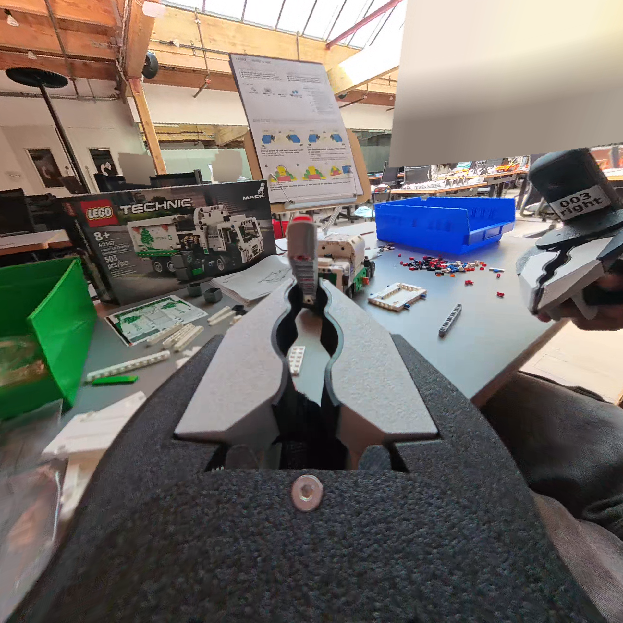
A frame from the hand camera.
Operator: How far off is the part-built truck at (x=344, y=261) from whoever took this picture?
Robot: 39.0 centimetres.
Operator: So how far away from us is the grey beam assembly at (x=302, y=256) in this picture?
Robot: 7.9 centimetres.
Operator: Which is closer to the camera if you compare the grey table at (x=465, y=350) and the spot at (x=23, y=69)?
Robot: The grey table at (x=465, y=350).
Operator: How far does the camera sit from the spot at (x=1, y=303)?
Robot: 39.6 centimetres.
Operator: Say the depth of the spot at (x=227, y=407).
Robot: 7.0 centimetres.
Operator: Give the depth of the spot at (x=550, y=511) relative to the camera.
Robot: 29.1 centimetres.
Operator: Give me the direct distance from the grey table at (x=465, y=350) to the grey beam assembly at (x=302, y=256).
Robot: 28.7 centimetres.
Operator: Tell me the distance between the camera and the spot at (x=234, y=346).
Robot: 9.1 centimetres.
